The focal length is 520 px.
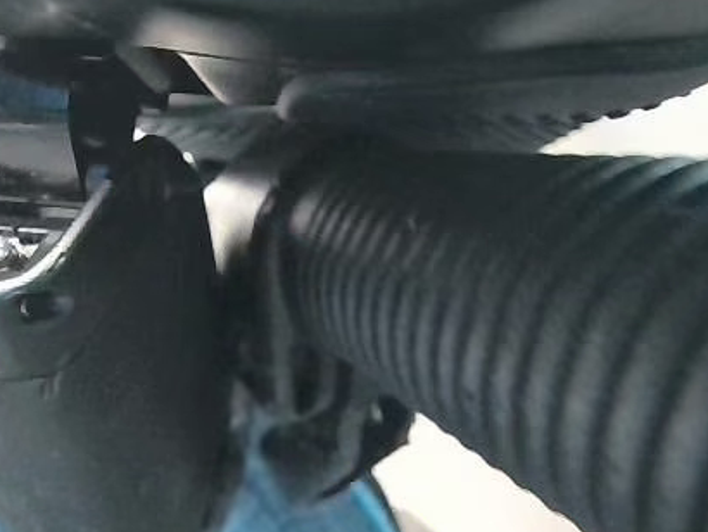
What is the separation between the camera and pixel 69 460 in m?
0.059

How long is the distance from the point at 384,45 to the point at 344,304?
2.7 centimetres

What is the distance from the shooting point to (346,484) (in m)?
0.093

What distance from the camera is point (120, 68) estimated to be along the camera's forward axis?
0.195 feet

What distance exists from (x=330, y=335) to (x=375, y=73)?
31mm

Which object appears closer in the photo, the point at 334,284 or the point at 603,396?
the point at 603,396

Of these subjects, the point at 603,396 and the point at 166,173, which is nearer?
the point at 603,396

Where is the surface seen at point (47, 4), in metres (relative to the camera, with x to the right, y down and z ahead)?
(-0.027, -0.023, 0.048)

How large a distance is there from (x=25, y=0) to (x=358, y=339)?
4.6 cm

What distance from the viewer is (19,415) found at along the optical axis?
5.5cm

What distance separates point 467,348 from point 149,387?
0.039m

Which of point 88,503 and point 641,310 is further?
point 88,503

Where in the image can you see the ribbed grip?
(582, 368)

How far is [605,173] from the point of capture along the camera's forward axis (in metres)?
0.052

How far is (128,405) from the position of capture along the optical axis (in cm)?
6.0

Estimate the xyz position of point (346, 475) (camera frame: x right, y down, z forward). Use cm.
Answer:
(-0.1, 3.8, 9.2)

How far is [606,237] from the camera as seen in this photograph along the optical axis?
46mm

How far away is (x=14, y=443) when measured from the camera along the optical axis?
58 millimetres
